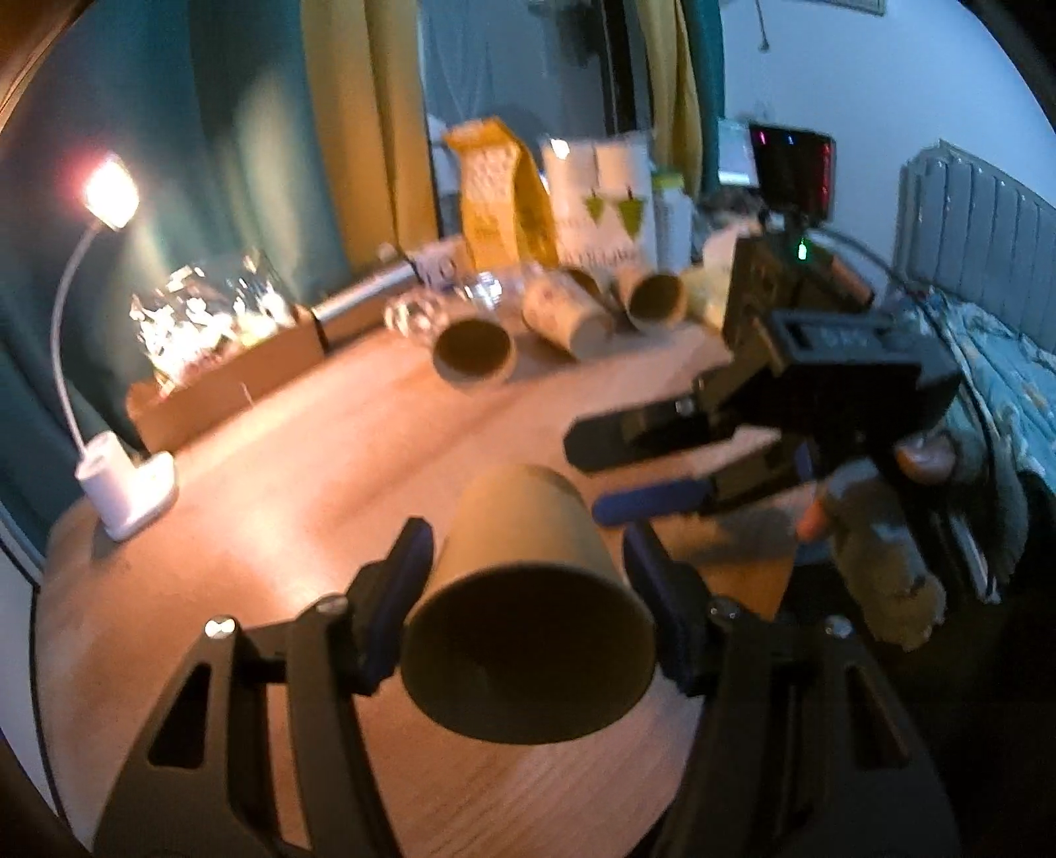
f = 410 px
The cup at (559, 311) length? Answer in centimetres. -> My estimate is 10.6 centimetres.
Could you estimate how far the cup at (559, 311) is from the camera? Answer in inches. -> Somewhere near 14.8 inches.
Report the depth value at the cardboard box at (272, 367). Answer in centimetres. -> Approximately 40.9 centimetres.
